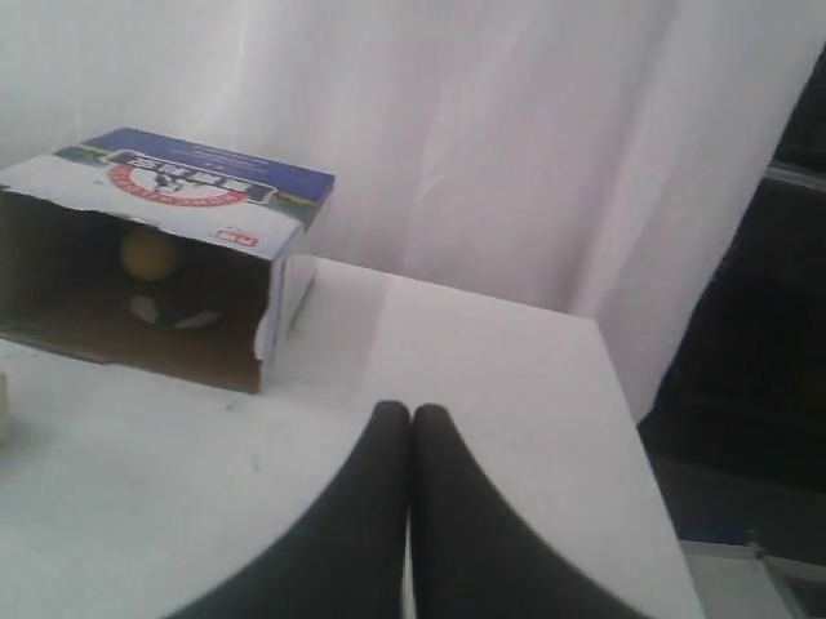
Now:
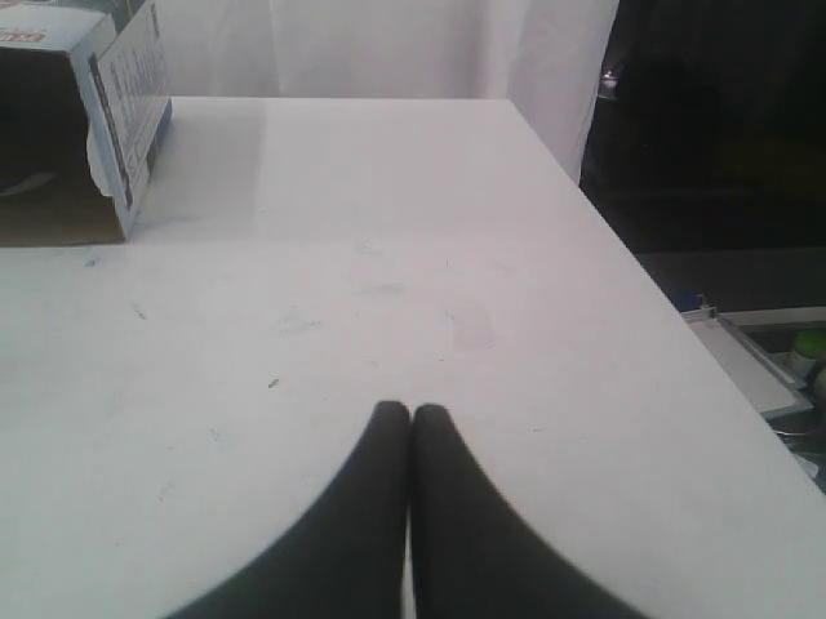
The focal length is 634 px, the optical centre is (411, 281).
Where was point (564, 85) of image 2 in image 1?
[649, 324]
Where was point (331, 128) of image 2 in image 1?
[438, 316]
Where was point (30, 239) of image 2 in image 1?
[190, 373]
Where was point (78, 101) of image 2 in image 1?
[265, 293]
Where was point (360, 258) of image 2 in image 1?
hidden
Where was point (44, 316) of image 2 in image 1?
[188, 449]
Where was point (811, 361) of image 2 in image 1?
out of view
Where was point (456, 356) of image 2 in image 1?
hidden
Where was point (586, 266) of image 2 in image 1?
[631, 523]
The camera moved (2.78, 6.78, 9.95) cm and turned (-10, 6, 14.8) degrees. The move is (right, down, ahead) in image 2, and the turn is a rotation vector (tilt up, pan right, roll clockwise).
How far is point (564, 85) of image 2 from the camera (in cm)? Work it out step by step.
In image 1: (649, 324)
Lens distortion: small
Corrected for the turn = (649, 324) rotated by (10, -6, -14.8) degrees = (568, 162)
Disparity in y = 162 - 85 = 77 px
Pixels from centre = 162 - 281 = -119 px
Depth = (focal length * move down - pixels from centre * move ahead) / disparity = (634 * 6.78 - (-119) * 9.95) / 77 = (4298.52 - (-1184.05)) / 77 = 5482.57 / 77 = 71.2 cm
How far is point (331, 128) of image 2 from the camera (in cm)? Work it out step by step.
In image 1: (438, 316)
Lens distortion: small
Corrected for the turn = (438, 316) rotated by (10, -6, -14.8) degrees = (366, 207)
Disparity in y = 207 - 128 = 79 px
Pixels from centre = 207 - 281 = -74 px
Depth = (focal length * move down - pixels from centre * move ahead) / disparity = (634 * 6.78 - (-74) * 9.95) / 79 = (4298.52 - (-736.3)) / 79 = 5034.82 / 79 = 63.7 cm
